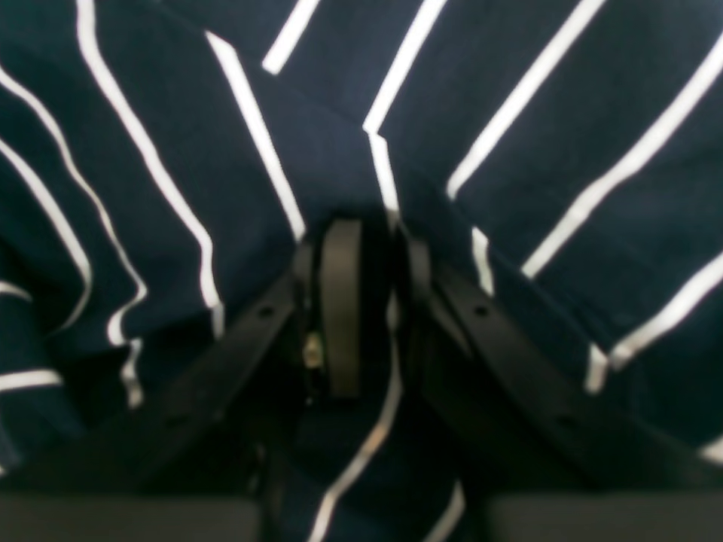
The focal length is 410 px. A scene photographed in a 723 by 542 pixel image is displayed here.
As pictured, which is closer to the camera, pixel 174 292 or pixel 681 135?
pixel 681 135

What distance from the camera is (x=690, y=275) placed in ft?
0.321

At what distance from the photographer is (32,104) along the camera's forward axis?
0.115 m

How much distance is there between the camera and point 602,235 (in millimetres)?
100

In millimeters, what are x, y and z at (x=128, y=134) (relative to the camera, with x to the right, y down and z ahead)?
(-64, -38, 115)

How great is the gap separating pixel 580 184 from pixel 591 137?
0.011 meters

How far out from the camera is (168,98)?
0.111 meters

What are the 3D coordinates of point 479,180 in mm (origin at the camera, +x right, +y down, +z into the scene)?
(30, -23, 104)

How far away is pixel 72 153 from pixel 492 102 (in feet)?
0.378

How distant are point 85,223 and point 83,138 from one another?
25mm

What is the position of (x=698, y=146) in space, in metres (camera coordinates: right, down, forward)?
(0.077, -0.029, 0.091)

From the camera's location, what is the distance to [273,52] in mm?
105

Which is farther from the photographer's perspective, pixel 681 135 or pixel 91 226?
pixel 91 226

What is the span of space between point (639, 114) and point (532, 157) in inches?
0.95

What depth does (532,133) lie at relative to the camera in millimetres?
98

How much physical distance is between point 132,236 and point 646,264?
0.141 m

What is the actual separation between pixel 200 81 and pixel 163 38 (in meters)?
0.013

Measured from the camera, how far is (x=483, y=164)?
103 mm

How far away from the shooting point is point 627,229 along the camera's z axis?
9.9 centimetres

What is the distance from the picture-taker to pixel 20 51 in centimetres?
11.0
